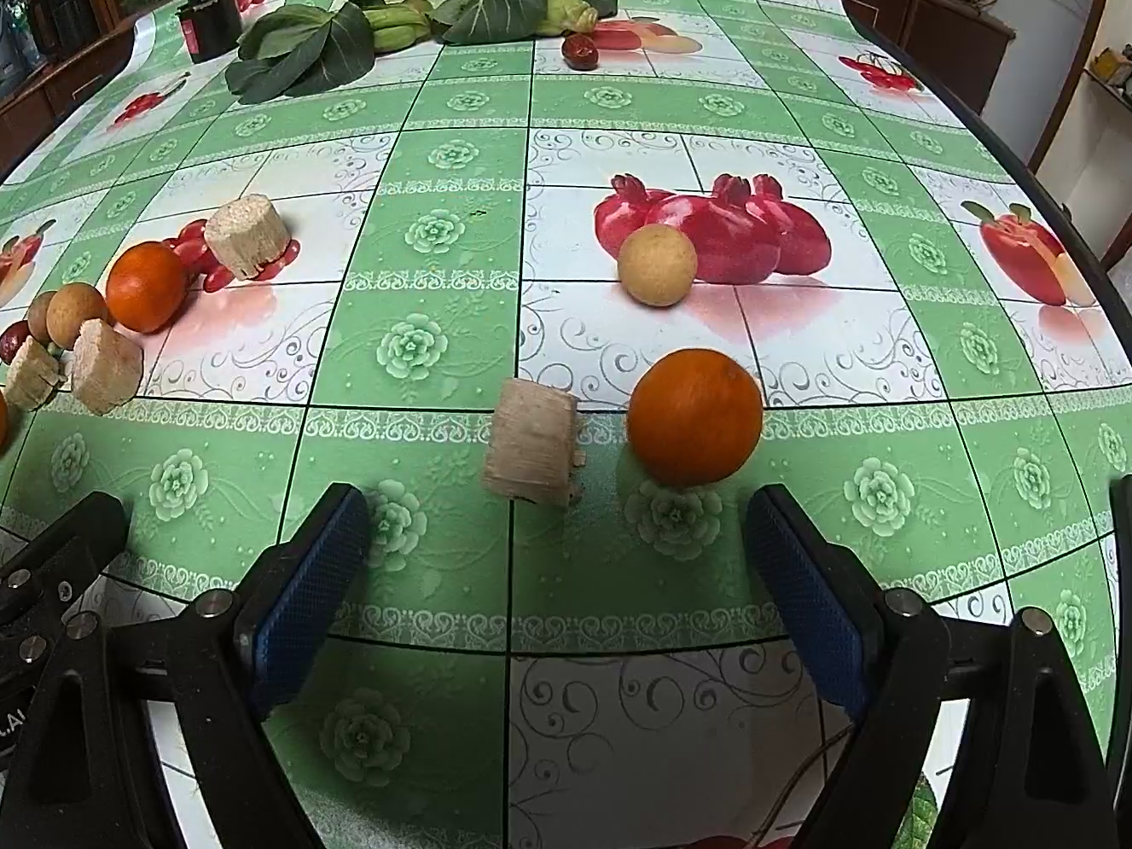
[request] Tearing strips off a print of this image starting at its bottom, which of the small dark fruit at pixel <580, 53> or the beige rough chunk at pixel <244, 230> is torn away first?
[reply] the beige rough chunk
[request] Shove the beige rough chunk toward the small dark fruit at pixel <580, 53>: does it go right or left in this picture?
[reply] right
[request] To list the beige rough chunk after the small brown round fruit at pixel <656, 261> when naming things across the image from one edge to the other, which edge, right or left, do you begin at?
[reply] right
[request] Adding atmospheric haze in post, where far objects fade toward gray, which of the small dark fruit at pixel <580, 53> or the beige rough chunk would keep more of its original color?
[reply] the beige rough chunk
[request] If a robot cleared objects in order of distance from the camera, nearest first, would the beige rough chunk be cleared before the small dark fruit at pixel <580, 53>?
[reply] yes
